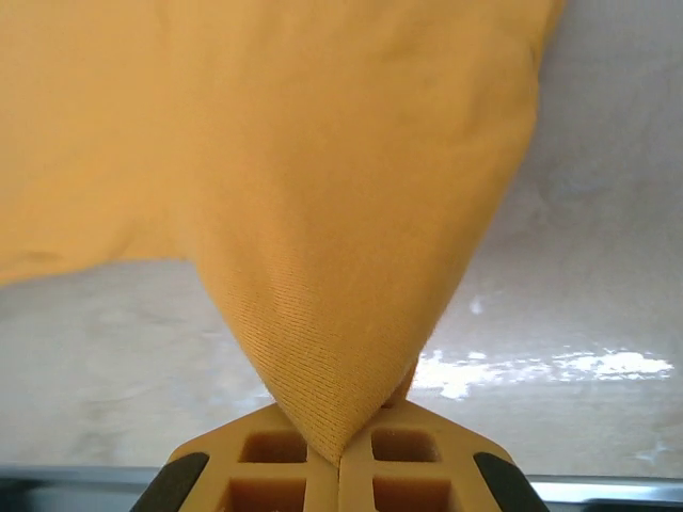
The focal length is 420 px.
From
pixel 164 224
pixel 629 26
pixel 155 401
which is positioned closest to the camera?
pixel 629 26

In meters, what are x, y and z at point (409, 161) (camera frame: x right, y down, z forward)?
(0.029, -0.037, 0.171)

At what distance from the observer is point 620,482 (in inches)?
6.77

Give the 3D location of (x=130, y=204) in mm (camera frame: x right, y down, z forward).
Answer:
(-127, -30, 255)

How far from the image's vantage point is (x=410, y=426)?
0.236 ft

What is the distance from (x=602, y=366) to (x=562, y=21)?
13.8cm

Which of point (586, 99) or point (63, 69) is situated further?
point (63, 69)

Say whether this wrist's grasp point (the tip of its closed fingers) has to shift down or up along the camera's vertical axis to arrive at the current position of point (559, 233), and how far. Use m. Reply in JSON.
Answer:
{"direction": "up", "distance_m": 0.042}

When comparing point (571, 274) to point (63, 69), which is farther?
point (63, 69)

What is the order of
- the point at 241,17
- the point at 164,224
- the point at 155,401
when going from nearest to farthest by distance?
the point at 241,17 < the point at 164,224 < the point at 155,401

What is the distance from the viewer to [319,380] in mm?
72

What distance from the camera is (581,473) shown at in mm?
177

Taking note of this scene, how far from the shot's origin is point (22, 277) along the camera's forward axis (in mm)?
316

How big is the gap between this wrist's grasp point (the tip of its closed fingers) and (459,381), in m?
0.117

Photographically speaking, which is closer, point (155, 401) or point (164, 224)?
point (164, 224)

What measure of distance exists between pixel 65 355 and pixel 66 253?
0.085 meters

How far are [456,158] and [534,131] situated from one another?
35mm

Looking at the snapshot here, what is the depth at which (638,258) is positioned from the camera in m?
0.160

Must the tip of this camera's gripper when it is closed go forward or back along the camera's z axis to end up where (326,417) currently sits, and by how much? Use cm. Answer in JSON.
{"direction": "back", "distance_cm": 2.4}

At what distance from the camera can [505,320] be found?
0.600ft

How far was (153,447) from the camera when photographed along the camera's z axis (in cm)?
28.5

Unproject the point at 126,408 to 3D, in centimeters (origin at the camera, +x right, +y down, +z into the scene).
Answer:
(-14.9, 10.8, 29.1)

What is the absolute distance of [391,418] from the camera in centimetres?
7.5

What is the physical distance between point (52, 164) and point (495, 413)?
30.9cm

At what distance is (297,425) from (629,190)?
0.156 metres

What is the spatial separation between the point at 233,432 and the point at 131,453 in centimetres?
28.2

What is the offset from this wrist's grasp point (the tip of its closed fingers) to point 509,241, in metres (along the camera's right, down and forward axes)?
(0.072, -0.039, 0.085)
